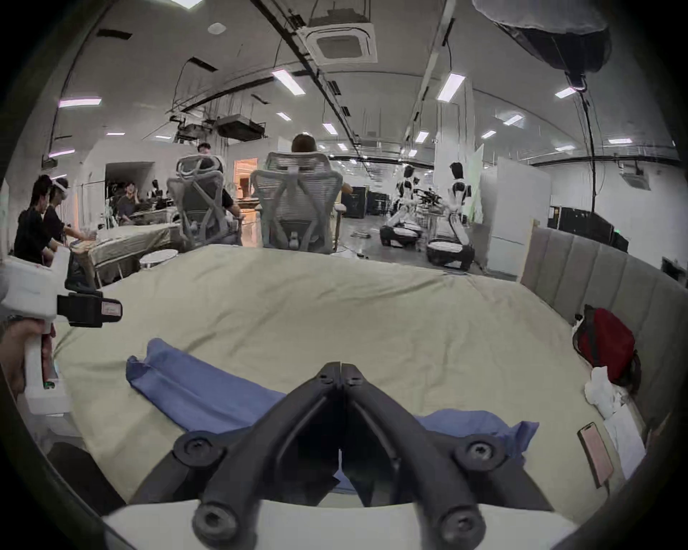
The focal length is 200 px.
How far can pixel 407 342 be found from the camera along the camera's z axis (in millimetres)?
444

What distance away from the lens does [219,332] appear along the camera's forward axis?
41.0 cm

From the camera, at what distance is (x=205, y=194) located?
47.89 inches

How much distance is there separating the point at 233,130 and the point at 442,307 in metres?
7.556

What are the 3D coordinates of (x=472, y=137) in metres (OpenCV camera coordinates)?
(3.596, -3.869, 4.132)

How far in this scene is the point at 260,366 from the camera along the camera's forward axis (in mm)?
341

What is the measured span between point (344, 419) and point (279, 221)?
4.013 feet

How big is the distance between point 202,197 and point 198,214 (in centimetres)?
15.2

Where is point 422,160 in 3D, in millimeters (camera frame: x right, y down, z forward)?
(3028, -4440, 6708)

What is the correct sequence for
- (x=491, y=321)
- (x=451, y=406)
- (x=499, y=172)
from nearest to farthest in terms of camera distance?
1. (x=451, y=406)
2. (x=491, y=321)
3. (x=499, y=172)

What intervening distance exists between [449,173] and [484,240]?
125.36 inches

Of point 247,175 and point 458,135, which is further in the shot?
point 247,175

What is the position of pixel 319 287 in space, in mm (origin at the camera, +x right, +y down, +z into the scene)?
(-83, 42, 693)

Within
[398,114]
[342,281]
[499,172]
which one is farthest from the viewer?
[398,114]

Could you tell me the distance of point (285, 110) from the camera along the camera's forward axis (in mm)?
6062

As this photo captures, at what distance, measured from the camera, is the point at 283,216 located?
114.4cm

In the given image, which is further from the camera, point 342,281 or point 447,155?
point 447,155

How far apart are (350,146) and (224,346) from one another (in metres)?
8.804

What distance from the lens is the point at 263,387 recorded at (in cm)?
29.0

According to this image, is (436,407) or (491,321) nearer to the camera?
(436,407)

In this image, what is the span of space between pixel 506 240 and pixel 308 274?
302.2 cm

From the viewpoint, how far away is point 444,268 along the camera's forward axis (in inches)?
104.43

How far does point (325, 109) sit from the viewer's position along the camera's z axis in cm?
595.3
